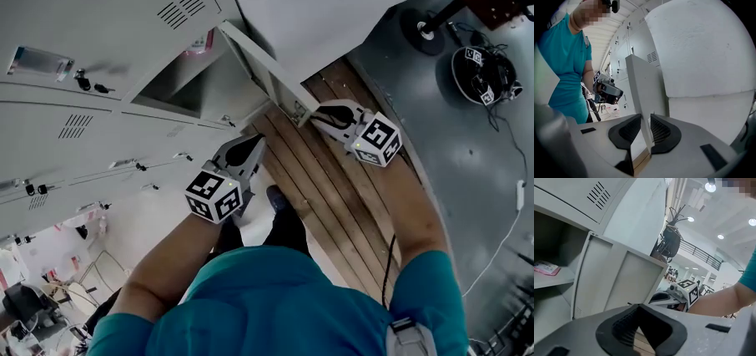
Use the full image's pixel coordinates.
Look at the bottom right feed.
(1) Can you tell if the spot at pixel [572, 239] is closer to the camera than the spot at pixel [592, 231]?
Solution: No
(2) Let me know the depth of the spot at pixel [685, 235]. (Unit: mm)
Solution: Estimated at 5410 millimeters.
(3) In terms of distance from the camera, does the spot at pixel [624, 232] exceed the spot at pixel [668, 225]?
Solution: No
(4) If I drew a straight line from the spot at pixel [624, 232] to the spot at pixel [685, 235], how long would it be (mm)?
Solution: I'd say 6551 millimeters.
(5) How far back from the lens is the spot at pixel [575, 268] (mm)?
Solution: Maybe 264 millimeters.
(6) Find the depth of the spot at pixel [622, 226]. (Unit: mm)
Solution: Around 236 millimeters.
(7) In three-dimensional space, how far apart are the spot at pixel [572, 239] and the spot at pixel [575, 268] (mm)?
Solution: The distance is about 140 millimeters.
